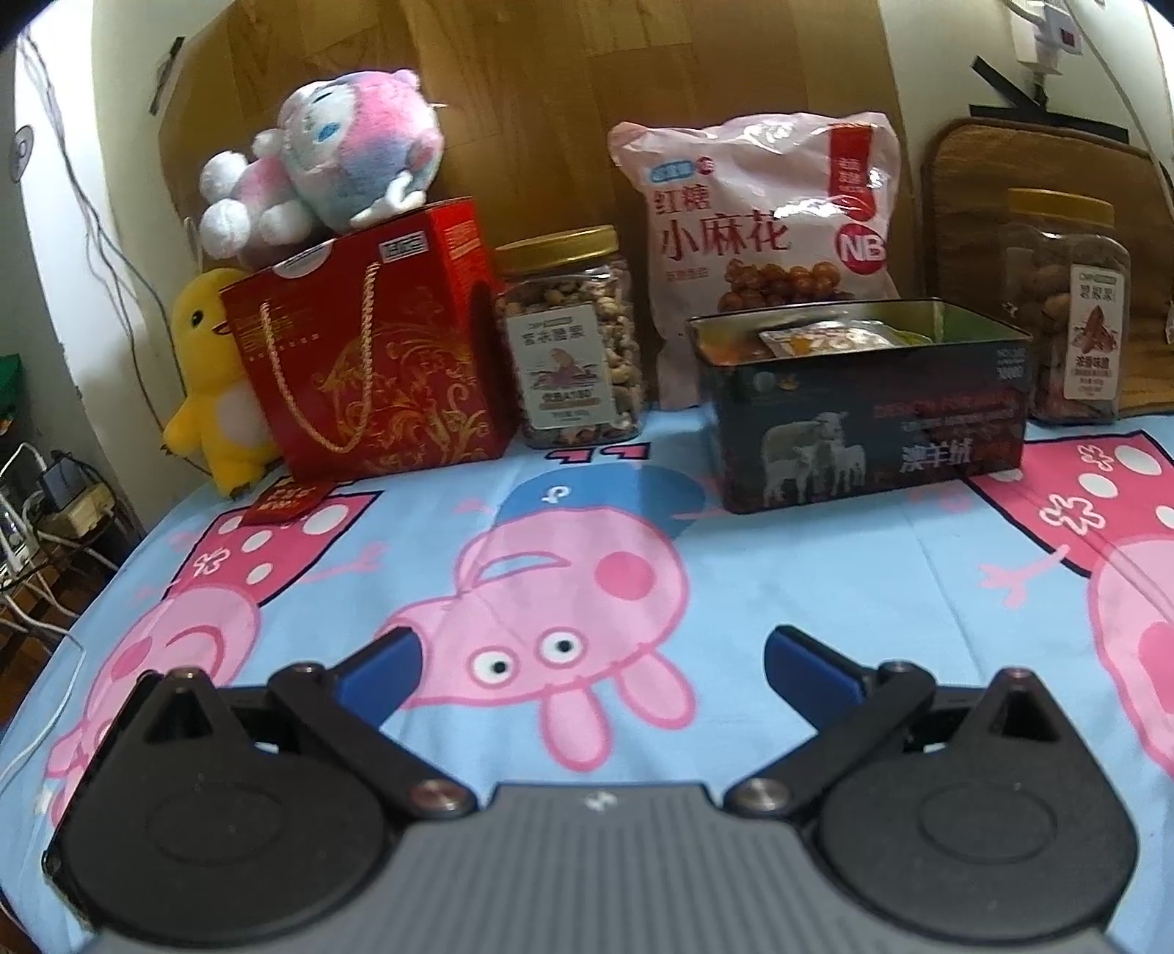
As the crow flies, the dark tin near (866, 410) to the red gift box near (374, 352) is 33 centimeters.
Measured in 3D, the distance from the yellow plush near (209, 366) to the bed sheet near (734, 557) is 46 centimeters.
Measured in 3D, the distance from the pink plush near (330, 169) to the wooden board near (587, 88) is 22 centimeters.
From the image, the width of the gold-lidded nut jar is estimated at 9 centimeters.
